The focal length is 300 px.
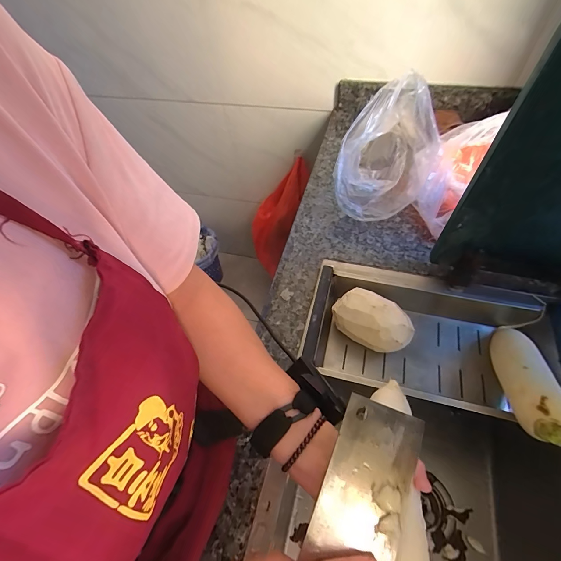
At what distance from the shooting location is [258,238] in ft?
3.747

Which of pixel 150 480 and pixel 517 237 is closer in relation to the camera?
pixel 150 480

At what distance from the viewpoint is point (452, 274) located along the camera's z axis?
52.3 cm

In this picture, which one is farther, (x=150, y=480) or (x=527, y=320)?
(x=527, y=320)

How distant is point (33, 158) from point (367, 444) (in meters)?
0.283

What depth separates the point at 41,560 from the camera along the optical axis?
0.143m

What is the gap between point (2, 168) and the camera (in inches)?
5.52

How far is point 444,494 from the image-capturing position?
0.525 m

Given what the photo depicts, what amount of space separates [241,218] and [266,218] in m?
0.325

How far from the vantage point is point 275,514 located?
0.365 m

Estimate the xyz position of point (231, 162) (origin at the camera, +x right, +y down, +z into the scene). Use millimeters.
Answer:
(-188, -454, 1157)

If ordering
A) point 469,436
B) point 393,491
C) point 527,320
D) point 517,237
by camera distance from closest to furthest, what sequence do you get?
point 393,491 < point 517,237 < point 527,320 < point 469,436

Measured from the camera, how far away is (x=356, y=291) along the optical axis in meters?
0.512

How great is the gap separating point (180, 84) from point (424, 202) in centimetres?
84.3

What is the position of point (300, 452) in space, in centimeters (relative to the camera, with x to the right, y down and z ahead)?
(1.7, 14.5, 25.4)

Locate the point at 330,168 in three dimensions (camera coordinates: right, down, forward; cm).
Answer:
(12.1, -27.1, 73.0)

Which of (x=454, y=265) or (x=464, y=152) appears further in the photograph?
(x=464, y=152)

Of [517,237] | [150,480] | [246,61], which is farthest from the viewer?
[246,61]

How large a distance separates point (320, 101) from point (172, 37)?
1.513 feet

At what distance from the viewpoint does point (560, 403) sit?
348mm

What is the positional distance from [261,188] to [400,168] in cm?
68.4

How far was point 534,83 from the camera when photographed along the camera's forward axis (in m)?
0.269

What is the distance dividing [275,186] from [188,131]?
14.63 inches
